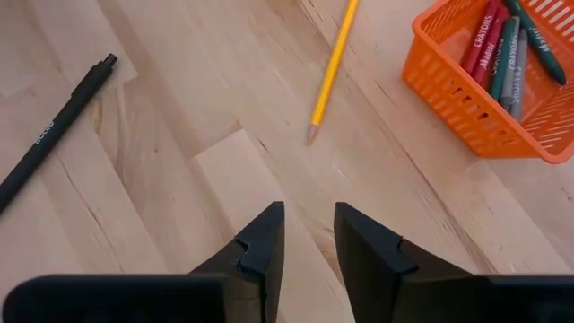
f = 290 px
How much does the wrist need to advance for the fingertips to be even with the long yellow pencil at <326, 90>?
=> about 126 mm
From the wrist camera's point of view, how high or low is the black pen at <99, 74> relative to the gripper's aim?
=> up 42 mm
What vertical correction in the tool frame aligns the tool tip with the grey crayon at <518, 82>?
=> up 37 mm
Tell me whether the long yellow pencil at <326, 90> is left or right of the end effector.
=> right
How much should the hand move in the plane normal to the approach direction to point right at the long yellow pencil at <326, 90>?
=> right 19 mm and up 31 mm
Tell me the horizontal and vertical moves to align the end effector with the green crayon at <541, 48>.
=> right 189 mm and up 61 mm
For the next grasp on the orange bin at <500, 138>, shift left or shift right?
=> right
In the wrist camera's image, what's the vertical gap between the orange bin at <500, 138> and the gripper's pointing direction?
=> up 8 mm
